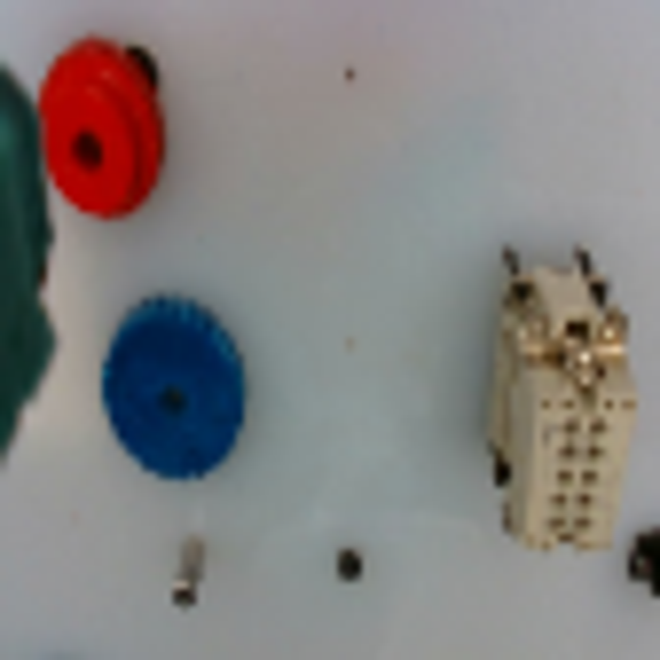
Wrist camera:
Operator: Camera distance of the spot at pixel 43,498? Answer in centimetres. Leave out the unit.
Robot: 36.2
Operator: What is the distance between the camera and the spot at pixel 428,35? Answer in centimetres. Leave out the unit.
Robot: 25.1
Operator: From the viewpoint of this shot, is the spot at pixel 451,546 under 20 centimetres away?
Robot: no
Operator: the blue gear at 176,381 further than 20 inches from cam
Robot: no
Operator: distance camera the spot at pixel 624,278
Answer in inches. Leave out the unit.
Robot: 11.0
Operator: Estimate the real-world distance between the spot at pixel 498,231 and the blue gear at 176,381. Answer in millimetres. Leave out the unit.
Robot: 183
